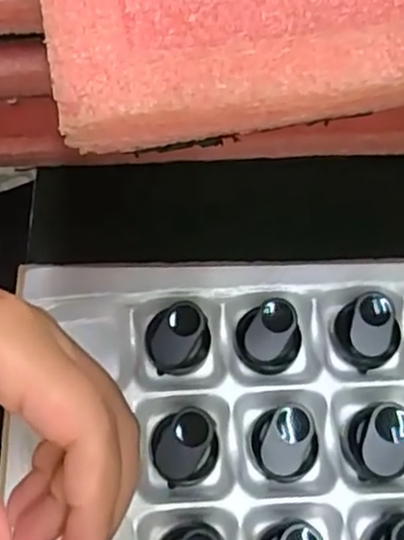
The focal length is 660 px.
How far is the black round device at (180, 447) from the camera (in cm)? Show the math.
Opposite edges: (184, 408), (184, 485)
Actual size ≈ 3.2 cm
Apparent size = 485 − 408 = 77 px
Depth = focal length × actual size / apparent size = 660 × 3.2 / 77 = 27.4 cm
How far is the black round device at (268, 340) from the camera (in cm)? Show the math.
Opposite edges: (271, 298), (271, 374)
Actual size ≈ 3.4 cm
Apparent size = 374 − 298 = 76 px
Depth = focal length × actual size / apparent size = 660 × 3.4 / 76 = 29.5 cm
